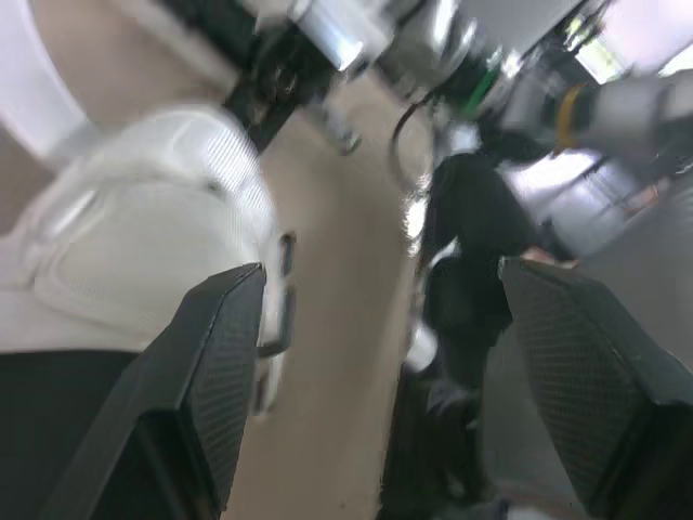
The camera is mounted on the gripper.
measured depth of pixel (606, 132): 12.6 inches.
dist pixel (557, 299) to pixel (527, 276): 0.6 inches.
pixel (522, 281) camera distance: 3.8 inches.
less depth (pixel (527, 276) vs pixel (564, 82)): Pixel (527, 276).
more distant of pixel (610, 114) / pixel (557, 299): Pixel (610, 114).
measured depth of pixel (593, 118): 12.8 inches.
